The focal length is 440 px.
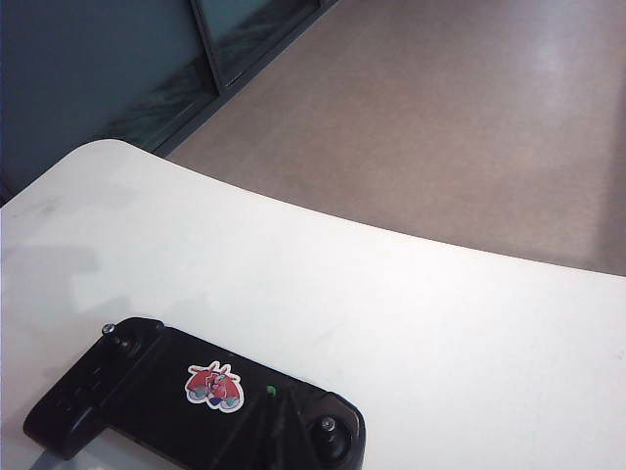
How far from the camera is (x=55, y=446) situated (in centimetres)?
29.3

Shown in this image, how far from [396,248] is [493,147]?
138.0cm

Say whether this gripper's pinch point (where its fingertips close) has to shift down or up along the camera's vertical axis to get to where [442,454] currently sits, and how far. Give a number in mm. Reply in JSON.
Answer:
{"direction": "down", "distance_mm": 110}

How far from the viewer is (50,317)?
15.94 inches

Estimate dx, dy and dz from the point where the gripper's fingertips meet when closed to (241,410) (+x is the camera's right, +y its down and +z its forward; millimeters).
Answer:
(-44, 83, 206)

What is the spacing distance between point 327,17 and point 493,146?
139.0 cm

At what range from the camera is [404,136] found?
5.688 ft

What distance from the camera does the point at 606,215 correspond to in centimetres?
136.4

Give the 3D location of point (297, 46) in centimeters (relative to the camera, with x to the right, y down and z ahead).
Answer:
(-10.9, -97.4, 232.6)

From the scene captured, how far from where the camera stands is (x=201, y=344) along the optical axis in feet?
1.12

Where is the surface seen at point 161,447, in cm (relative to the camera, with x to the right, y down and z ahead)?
(-10.1, 13.8, 28.8)

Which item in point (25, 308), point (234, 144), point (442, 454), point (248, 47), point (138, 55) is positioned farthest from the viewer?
point (248, 47)

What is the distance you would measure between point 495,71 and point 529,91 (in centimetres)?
19.9

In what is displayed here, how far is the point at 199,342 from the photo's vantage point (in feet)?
1.13

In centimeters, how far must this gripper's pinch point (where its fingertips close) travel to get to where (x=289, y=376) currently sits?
23.4

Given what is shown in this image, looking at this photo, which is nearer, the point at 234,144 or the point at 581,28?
the point at 234,144

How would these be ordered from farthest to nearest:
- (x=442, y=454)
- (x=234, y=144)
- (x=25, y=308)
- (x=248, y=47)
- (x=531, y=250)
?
1. (x=248, y=47)
2. (x=234, y=144)
3. (x=531, y=250)
4. (x=25, y=308)
5. (x=442, y=454)

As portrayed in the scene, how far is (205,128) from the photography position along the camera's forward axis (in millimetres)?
1908

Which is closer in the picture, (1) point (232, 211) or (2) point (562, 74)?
(1) point (232, 211)

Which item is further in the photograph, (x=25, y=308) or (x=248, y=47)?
(x=248, y=47)

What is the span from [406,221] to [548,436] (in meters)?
1.16

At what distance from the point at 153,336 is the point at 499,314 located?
27.4cm

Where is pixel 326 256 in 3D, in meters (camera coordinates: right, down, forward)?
(0.007, 0.021, 0.420)

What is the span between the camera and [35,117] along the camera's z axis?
52.55 inches

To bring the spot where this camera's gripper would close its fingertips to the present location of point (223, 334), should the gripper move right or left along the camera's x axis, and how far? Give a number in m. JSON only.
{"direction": "left", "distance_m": 0.071}

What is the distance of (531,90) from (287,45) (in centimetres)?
122.1

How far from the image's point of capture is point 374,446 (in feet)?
1.00
